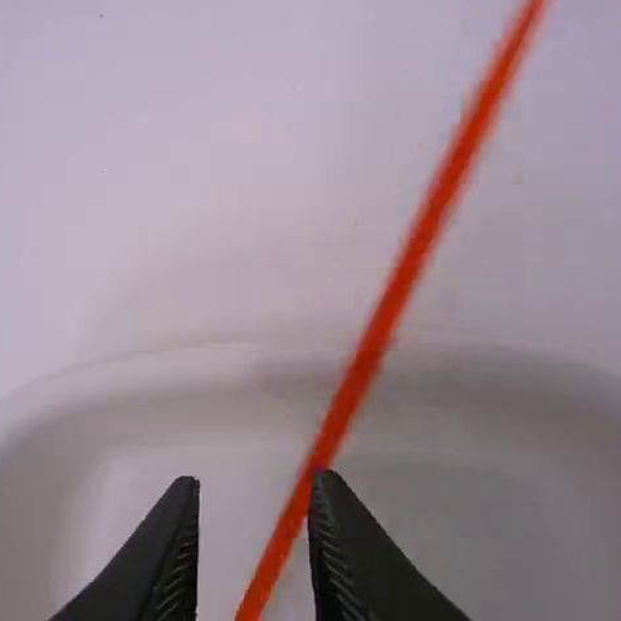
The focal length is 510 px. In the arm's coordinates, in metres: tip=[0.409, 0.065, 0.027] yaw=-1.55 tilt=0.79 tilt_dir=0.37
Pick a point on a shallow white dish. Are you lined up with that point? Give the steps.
Shallow white dish: at (513, 468)
Going straight down, the gripper lands at: (329, 484)
Gap right in the image ~ 0.051 m
Gap up in the image ~ 0.004 m
Image right, in the arm's axes = (cos(yaw), sin(yaw)) = (cos(-1.55), sin(-1.55)) = (0.021, -1.000)
Image up, in the arm's axes = (-sin(yaw), cos(yaw)) = (1.000, 0.021)
Move = gap right * image right + gap up * image up = 0.051 * (0.021, -1.000) + 0.004 * (1.000, 0.021) = (0.005, -0.051) m
Goal = tip + move = (0.409, 0.065) + (0.005, -0.051) = (0.414, 0.014) m
Distance to move = sqrt(0.005**2 + (-0.051)**2) = 0.051 m
Lined up (within 0.02 m)? 0.051 >= 0.02, so no
